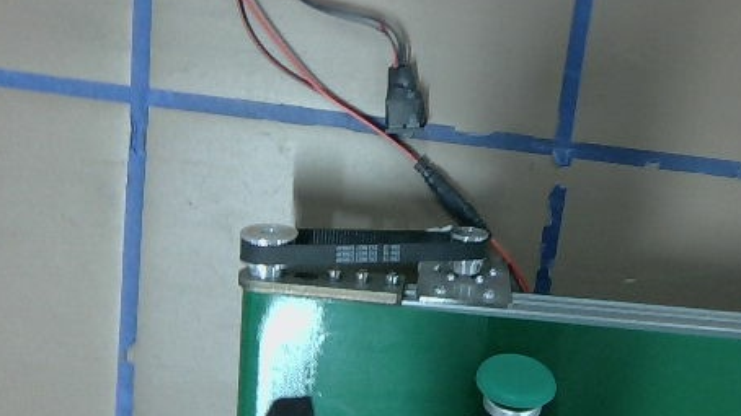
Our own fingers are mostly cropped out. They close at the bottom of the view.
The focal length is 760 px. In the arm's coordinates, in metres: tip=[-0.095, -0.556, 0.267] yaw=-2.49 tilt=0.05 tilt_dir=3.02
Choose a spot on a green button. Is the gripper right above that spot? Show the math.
Green button: pixel (514, 380)
Where the gripper would land: (489, 167)
Gap right in the image ~ 0.008 m
Gap up in the image ~ -0.094 m
Image right, in the arm's axes = (cos(yaw), sin(yaw)) = (cos(-2.49), sin(-2.49)) = (-0.795, -0.606)
Image up, in the arm's axes = (-sin(yaw), cos(yaw)) = (0.606, -0.795)
Move = gap right * image right + gap up * image up = 0.008 * (-0.795, -0.606) + (-0.094) * (0.606, -0.795) = (-0.063, 0.070) m
Target = tip + move = (-0.095, -0.556) + (-0.063, 0.070) = (-0.158, -0.486) m
Length of the move = sqrt((-0.063)**2 + 0.070**2) = 0.094 m
Lined up (within 0.02 m)? 0.094 >= 0.02, so no
